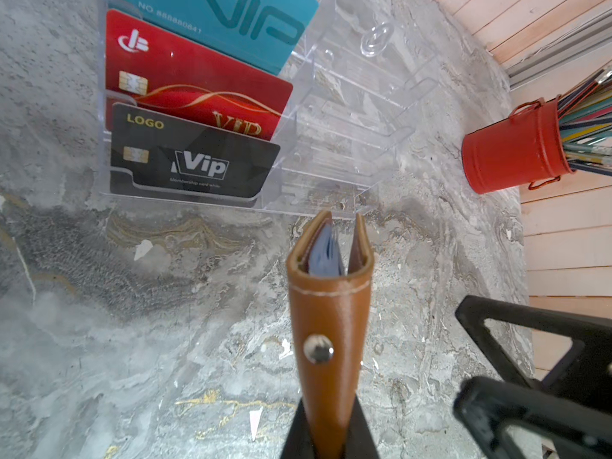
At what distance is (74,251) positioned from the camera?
0.163 m

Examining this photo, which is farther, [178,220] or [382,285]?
[382,285]

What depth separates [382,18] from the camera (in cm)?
34.9

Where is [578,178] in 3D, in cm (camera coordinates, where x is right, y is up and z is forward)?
(52.4, 9.1, 51.9)

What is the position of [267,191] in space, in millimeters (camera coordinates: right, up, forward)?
(-29, 27, 230)

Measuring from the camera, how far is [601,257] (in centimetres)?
48.2

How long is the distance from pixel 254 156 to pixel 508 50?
65.4 centimetres

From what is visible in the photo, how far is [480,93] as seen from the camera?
1.593 feet

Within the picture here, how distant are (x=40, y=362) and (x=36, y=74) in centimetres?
13.9

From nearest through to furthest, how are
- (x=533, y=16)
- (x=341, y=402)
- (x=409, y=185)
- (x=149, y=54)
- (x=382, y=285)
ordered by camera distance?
(x=341, y=402)
(x=149, y=54)
(x=382, y=285)
(x=409, y=185)
(x=533, y=16)

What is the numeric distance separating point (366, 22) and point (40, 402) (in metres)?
0.402

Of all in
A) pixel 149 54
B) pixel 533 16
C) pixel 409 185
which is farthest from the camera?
pixel 533 16

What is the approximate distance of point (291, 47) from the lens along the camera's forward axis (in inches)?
6.71

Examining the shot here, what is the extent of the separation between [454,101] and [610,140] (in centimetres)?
19.3

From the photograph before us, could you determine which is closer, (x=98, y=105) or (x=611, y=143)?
(x=98, y=105)

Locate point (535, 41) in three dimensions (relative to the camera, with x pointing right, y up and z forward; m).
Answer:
(0.449, 0.343, 0.547)

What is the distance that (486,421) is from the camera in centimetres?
8.9

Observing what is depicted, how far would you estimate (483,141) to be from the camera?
39.8 cm

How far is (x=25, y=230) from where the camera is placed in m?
0.154

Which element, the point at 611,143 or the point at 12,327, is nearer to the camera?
the point at 12,327

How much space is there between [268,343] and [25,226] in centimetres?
15.1

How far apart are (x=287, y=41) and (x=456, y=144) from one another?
0.340 meters

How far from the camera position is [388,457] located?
0.859ft
